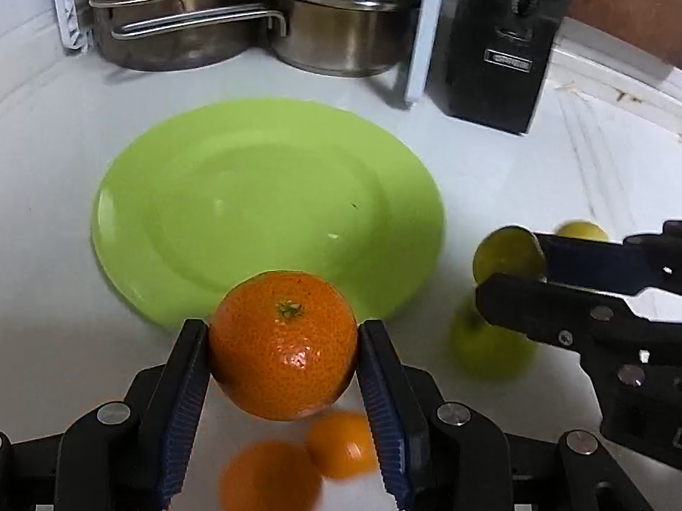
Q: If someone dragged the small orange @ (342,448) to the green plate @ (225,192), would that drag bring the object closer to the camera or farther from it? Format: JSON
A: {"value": "farther"}
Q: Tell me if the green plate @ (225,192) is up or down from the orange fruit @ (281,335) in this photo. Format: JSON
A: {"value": "up"}
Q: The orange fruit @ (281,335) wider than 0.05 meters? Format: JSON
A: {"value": false}
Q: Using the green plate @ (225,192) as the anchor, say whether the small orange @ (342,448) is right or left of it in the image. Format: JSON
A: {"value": "right"}
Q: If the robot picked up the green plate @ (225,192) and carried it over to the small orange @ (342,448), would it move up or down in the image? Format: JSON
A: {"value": "down"}
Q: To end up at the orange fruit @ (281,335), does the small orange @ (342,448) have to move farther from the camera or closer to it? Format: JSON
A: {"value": "closer"}
